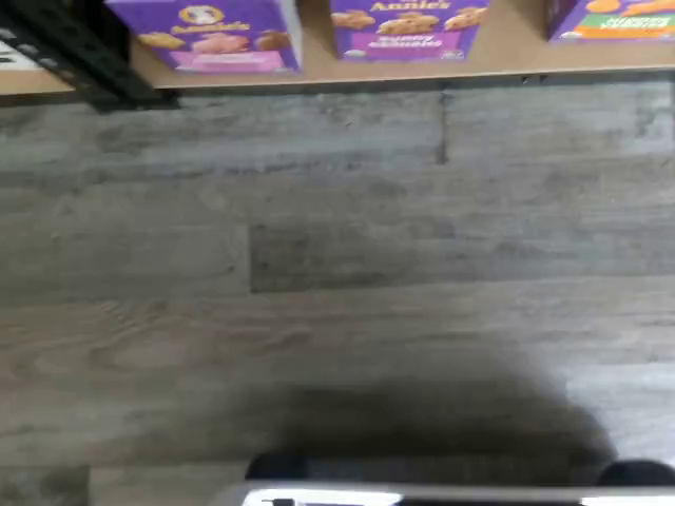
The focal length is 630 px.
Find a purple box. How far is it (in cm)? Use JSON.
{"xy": [385, 31], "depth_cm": 60.7}
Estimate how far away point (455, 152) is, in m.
0.760
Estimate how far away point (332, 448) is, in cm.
75.0
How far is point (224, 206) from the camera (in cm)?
77.1
